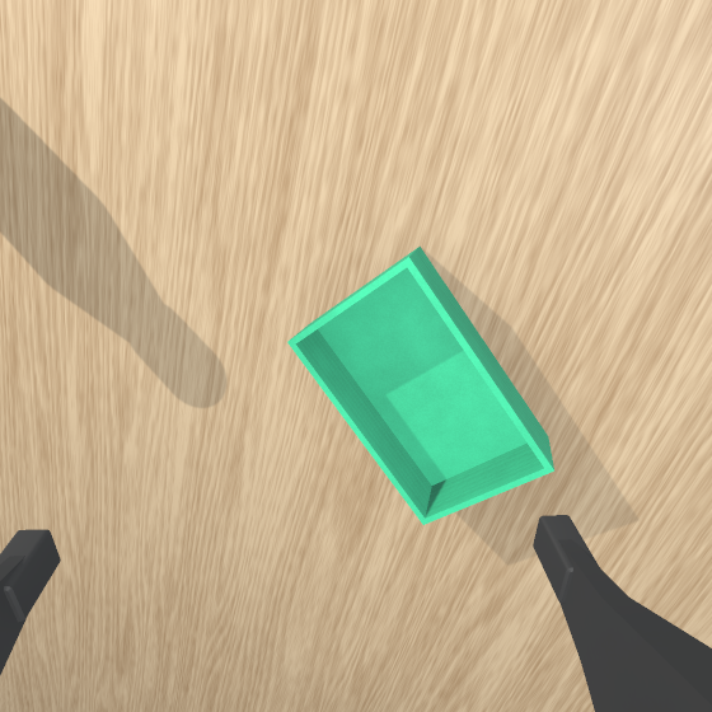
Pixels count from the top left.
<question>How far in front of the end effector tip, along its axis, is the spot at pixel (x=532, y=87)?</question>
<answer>128 millimetres.</answer>
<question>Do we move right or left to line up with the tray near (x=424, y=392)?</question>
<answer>Right.</answer>
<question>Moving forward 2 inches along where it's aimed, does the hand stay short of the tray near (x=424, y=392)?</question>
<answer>Yes.</answer>
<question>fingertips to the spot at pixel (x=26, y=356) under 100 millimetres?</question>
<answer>No.</answer>
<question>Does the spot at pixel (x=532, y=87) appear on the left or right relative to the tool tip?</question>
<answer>Right.</answer>
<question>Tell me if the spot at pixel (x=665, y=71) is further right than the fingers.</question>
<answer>Yes.</answer>
